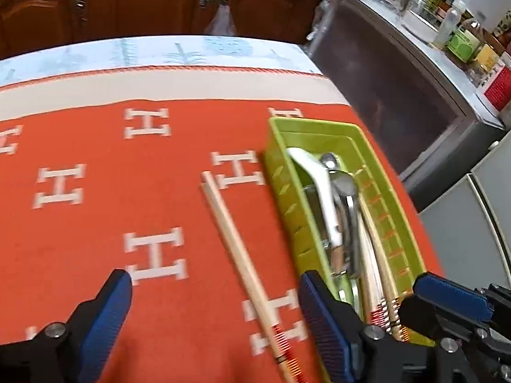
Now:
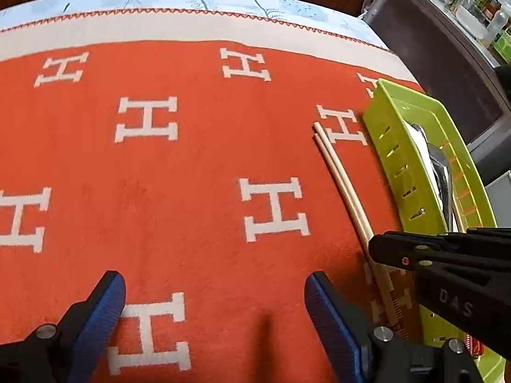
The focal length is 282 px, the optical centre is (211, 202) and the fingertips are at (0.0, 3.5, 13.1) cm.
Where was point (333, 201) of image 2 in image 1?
[214, 245]
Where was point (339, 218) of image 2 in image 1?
[218, 261]
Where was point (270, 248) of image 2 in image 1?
[148, 291]
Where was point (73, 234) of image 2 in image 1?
[8, 281]
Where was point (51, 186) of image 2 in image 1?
out of view
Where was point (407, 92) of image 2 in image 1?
[309, 124]
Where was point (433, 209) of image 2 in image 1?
[314, 247]
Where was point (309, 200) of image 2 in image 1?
[190, 247]
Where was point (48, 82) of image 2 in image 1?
out of view
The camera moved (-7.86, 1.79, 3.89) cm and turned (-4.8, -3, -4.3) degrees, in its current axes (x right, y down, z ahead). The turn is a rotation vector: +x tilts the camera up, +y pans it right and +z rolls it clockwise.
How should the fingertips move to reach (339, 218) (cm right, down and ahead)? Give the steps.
In image 1: (218, 261)
Lens distortion: too large to triangulate
Estimated depth ≈ 19.3 cm
Right of the camera ≈ 9.4 cm
Down from the camera ≈ 1.2 cm
Offset = (right, down, depth) - fingertips = (9.4, 1.2, 19.3) - (0.0, 3.5, 13.1) = (9.4, -2.3, 6.2) cm
Is that point where the fingertips would close? no
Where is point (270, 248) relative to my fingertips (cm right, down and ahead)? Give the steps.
In image 1: (148, 291)
Lens distortion: small
Corrected for the turn = (148, 291) rotated by (4.8, 3, 4.3) degrees = (159, 261)
Shift in x = 159 - 270 = -111 px
Pixels from centre = 159 - 211 = -52 px
Depth = (focal length × move right - pixels from centre × move ahead) / shift = (282 × (-7.86) - (-52) × 3.89) / (-111) = (-2216.52 - (-202.28)) / (-111) = -2014.24 / (-111) = 18.1 cm
Right of the camera = (x - centre x) × depth / focal length = (270 - 211) × 18.1 / 282 = 3.8 cm
Down from the camera = (y - centre y) × depth / focal length = (248 - 202) × 18.1 / 282 = 3.0 cm
Offset = (right, down, depth) - fingertips = (3.8, 3.0, 18.1) - (0.0, 3.5, 13.1) = (3.8, -0.5, 5.0) cm
Is that point where the fingertips would close? no
